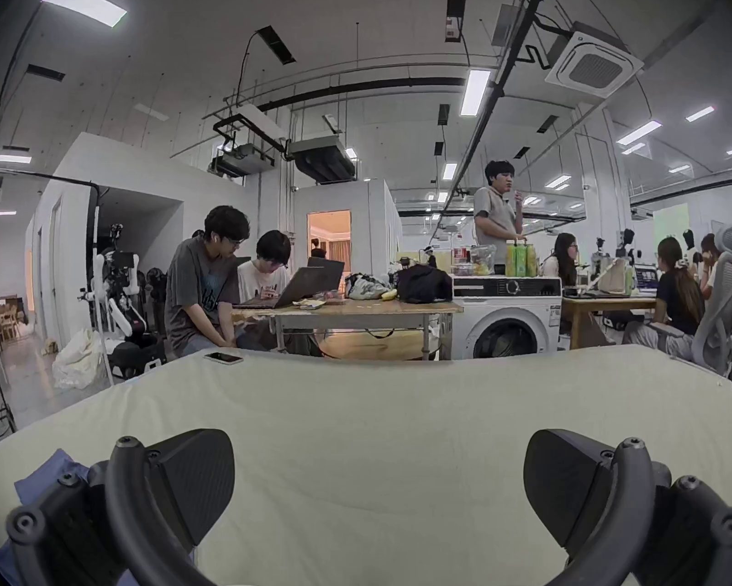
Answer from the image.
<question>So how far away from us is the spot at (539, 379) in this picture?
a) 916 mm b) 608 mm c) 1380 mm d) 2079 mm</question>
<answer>b) 608 mm</answer>
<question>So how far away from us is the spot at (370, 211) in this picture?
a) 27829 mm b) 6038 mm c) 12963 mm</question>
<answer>b) 6038 mm</answer>
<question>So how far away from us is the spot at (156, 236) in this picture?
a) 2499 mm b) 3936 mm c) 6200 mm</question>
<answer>b) 3936 mm</answer>
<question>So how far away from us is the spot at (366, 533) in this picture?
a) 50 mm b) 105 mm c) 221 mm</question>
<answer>c) 221 mm</answer>
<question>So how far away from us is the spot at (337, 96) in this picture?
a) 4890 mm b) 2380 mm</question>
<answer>a) 4890 mm</answer>
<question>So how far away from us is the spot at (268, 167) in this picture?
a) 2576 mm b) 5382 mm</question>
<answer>b) 5382 mm</answer>
